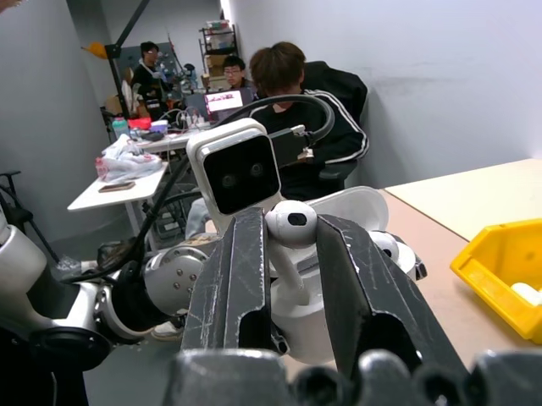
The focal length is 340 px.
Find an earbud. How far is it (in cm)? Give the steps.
Pixel: (292, 220)
Edge pixels: (291, 200), (291, 247)
Apparent size = 247 - 200 = 47 px
Physical size ~ 1.5 cm
Depth = focal length * physical size / apparent size = 340 * 1.5 / 47 = 10.9 cm
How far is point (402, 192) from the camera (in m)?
0.72
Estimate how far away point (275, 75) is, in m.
1.14
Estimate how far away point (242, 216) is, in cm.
8.9
